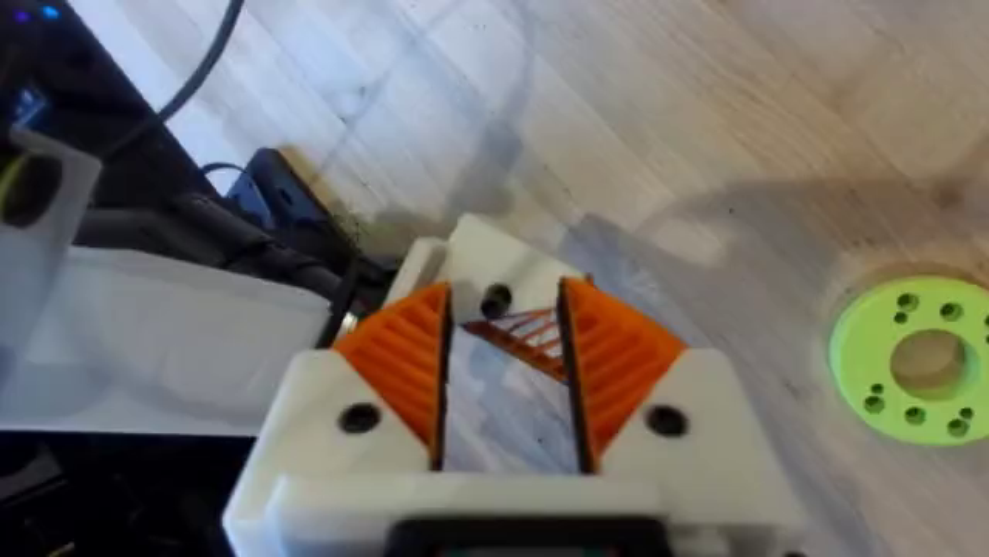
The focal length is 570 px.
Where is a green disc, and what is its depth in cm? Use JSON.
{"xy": [935, 415], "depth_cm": 29.3}
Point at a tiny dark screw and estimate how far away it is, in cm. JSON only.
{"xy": [668, 424], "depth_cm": 12.2}
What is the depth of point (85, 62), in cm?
53.0
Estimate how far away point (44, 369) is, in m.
0.16
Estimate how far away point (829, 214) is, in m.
0.32
